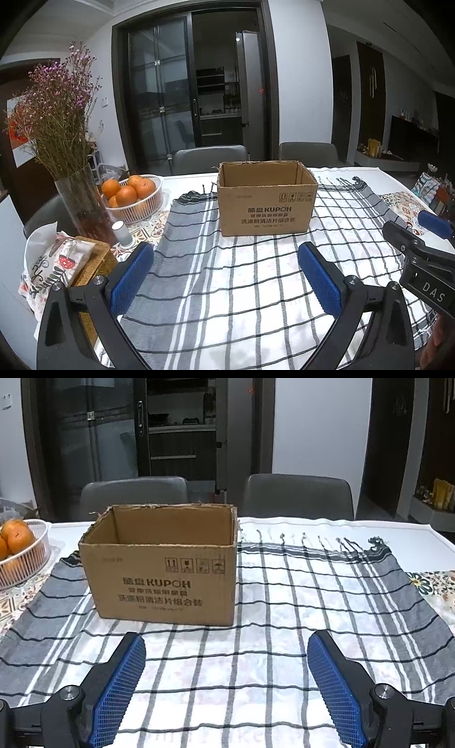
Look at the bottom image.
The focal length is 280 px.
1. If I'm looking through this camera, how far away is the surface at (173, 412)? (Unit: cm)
326.2 centimeters.
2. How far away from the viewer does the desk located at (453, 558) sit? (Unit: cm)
63.7 centimeters.
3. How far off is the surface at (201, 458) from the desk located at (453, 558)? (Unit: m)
3.134 meters.
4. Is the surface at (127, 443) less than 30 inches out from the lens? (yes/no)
No.
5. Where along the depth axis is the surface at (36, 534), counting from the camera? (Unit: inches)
25.3 inches.
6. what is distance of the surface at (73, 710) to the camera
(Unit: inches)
2.6 inches.
